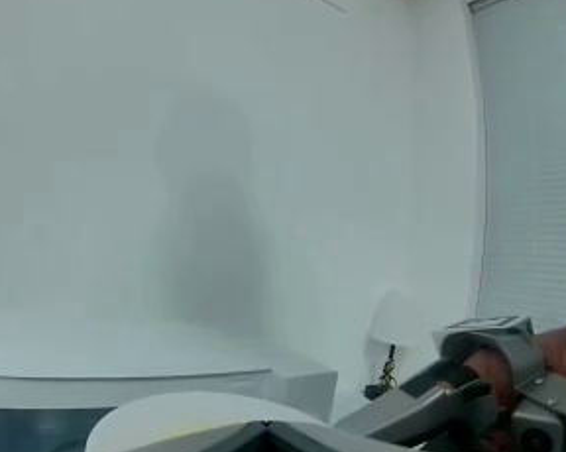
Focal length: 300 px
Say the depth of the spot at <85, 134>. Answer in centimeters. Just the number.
56.6
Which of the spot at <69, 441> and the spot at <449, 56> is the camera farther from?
spot at <449, 56>
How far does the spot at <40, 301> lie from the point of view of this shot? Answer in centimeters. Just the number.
47.9
